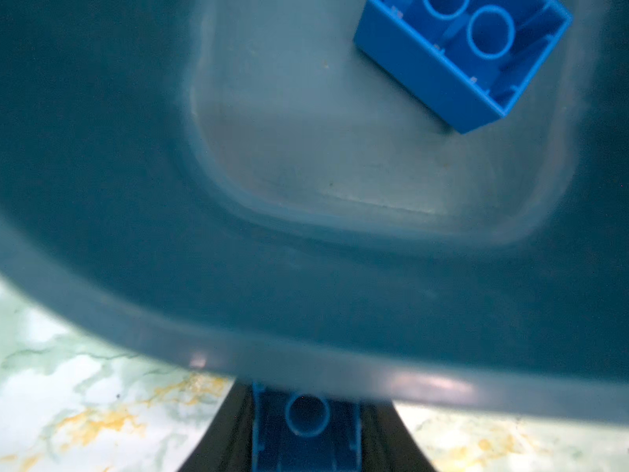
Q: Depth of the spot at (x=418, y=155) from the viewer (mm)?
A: 93 mm
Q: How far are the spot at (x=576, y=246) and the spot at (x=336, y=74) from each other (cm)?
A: 9.2 cm
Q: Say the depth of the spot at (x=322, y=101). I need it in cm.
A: 8.9 cm
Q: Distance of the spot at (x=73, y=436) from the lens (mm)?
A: 98 mm
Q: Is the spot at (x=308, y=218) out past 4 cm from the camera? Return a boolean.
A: true
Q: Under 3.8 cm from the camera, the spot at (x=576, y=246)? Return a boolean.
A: false
